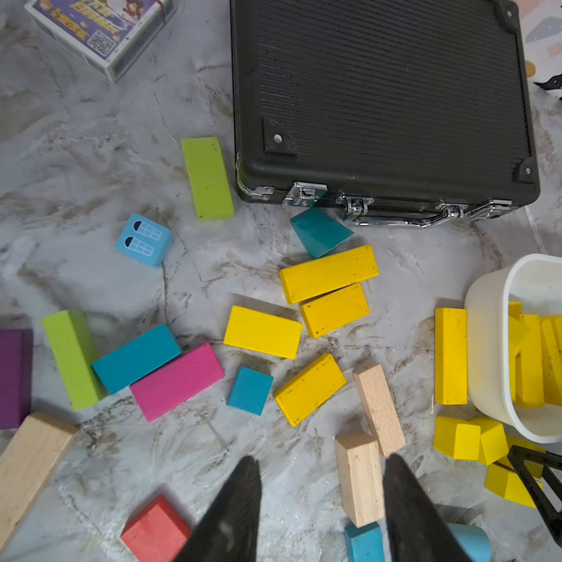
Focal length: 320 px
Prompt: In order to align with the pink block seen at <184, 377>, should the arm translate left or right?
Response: left

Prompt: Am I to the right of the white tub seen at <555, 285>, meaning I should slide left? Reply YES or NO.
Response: NO

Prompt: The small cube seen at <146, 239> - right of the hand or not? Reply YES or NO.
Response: NO

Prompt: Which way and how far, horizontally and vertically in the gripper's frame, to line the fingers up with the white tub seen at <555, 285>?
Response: 28.5 centimetres to the right and 8.0 centimetres down

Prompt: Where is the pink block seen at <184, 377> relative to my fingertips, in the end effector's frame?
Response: 10.4 centimetres to the left, 7.1 centimetres down and 12.1 centimetres forward

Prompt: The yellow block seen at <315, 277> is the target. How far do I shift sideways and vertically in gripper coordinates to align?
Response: 0.8 centimetres to the left and 2.7 centimetres down

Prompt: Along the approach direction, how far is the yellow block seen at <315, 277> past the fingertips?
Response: 19.1 centimetres

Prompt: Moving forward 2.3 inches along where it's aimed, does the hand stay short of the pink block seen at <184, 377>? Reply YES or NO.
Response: YES

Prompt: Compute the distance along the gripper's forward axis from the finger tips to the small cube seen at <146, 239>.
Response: 16.2 centimetres

